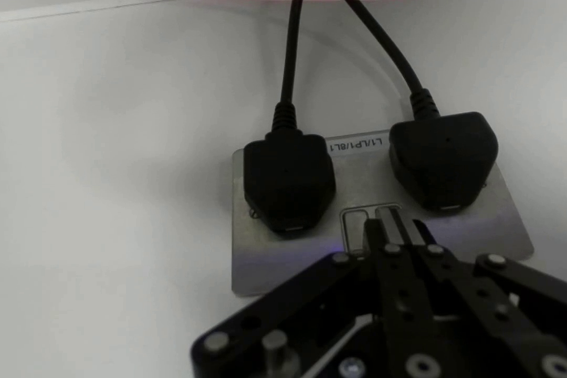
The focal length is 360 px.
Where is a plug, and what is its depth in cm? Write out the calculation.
Location: (289, 171)
Endpoints: (252, 208), (323, 138)
Size in the image = sqrt((323 - 252)^2 + (208 - 138)^2) = 100 px
Physical size: about 5.1 cm
Depth = focal length * physical size / size in the image = 360 * 5.1 / 100 = 18.4 cm
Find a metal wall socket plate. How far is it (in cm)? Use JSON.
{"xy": [482, 230], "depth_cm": 18.0}
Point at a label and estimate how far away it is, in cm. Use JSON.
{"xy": [349, 145], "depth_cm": 21.1}
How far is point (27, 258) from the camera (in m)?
0.192
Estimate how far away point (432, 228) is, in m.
0.183
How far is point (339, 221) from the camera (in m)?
0.187
